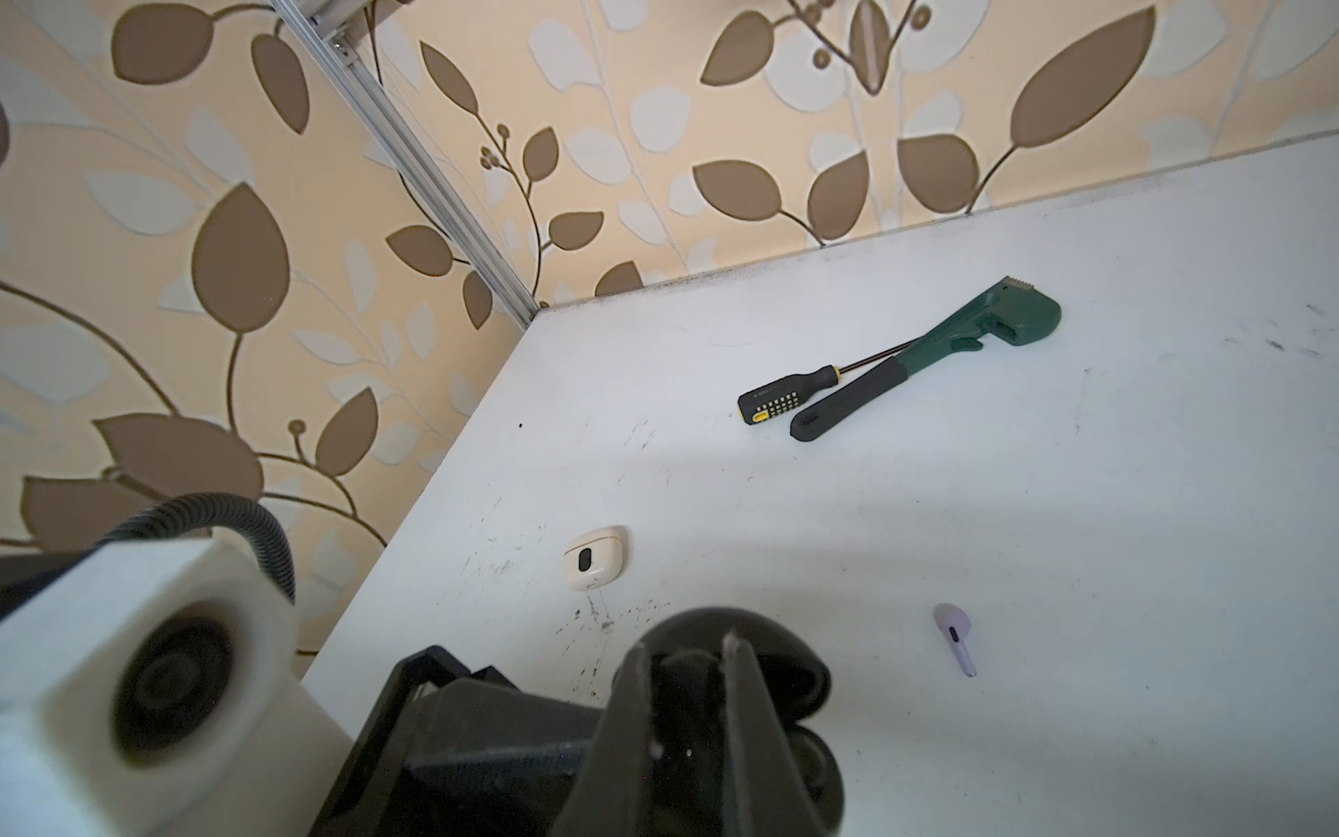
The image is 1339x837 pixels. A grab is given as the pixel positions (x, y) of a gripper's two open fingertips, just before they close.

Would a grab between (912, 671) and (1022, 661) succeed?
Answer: No

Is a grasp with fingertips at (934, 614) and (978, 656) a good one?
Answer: No

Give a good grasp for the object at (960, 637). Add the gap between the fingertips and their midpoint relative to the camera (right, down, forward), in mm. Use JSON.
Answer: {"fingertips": [[928, 642], [986, 638]], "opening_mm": 30, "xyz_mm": [155, 127, 270]}

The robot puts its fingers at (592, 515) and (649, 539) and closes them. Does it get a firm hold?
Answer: No

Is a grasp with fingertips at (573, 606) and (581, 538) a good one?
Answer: Yes

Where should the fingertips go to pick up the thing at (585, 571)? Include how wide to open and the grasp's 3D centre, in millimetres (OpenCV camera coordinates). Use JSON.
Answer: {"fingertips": [[560, 567], [639, 537]], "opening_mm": 79, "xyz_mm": [-76, 121, 411]}

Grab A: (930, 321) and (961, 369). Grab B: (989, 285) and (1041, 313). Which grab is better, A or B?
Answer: A

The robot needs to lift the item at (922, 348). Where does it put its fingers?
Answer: [[895, 345], [937, 377]]

